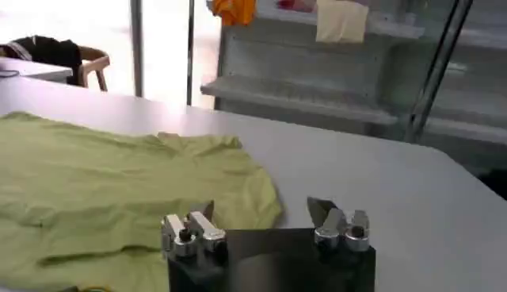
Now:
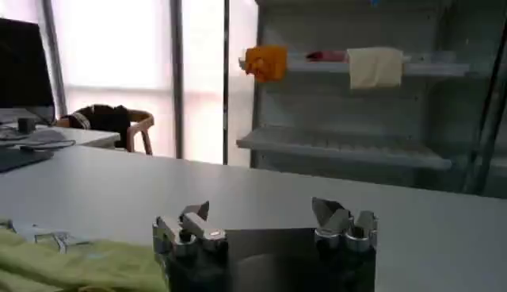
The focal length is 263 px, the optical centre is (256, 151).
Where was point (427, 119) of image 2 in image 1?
[382, 79]
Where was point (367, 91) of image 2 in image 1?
[332, 46]
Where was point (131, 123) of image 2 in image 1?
[83, 61]
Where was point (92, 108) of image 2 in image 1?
[33, 39]
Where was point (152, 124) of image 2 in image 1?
[108, 63]
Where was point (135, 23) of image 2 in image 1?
out of view
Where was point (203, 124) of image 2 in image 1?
[165, 69]
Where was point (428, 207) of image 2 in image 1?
[368, 150]
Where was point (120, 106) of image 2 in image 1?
[68, 41]
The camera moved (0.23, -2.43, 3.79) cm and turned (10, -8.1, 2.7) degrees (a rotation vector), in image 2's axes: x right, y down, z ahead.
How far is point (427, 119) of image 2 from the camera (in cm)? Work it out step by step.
In image 1: (382, 79)
Lens distortion: small
With the camera's turn undone = (382, 79) rotated by (-10, 8.1, -2.7) degrees = (423, 116)
Disparity in x = 423 − 427 = -4 px, too small to triangulate
Depth ≈ 133.1 cm
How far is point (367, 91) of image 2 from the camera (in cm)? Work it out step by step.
In image 1: (332, 46)
Lens distortion: small
With the camera's turn undone = (332, 46) rotated by (-10, 8.1, -2.7) degrees = (365, 88)
Disparity in y = 88 − 91 = -3 px, too small to triangulate
Depth ≈ 138.3 cm
